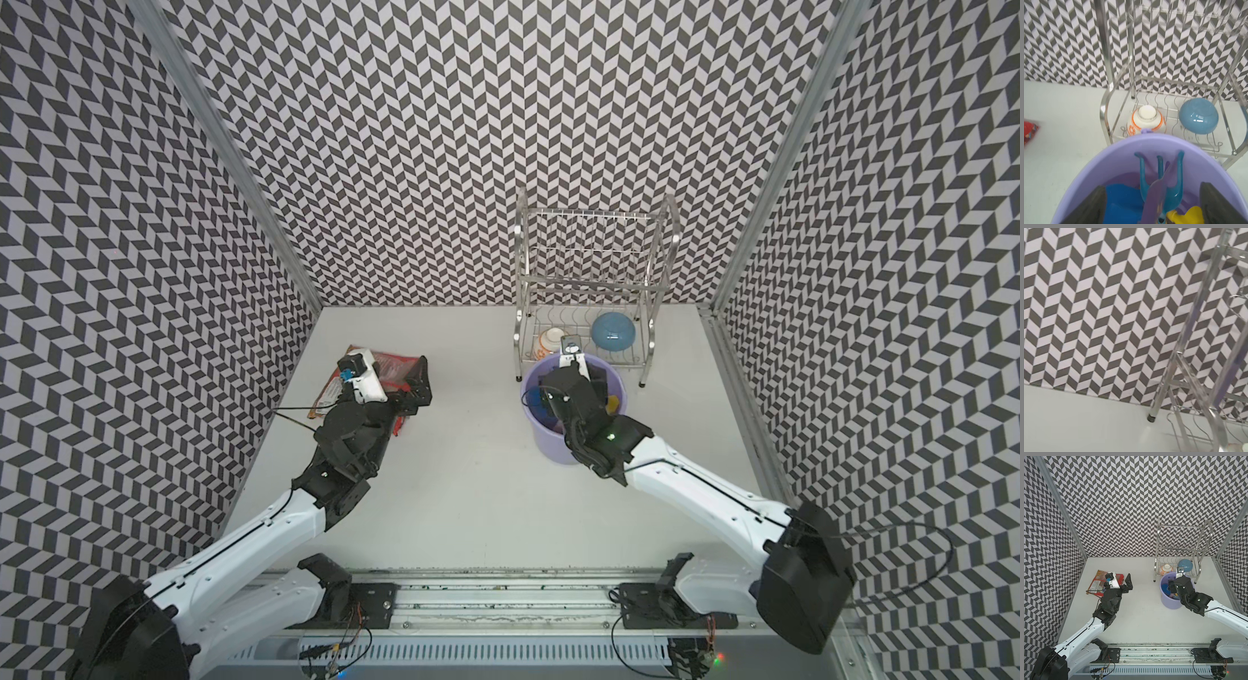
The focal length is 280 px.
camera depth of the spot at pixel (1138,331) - 58.4 centimetres
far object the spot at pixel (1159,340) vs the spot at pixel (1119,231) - the spot at pixel (1159,340)
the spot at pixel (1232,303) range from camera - 60.9 centimetres
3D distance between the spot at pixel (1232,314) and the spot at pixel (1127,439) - 31.6 centimetres
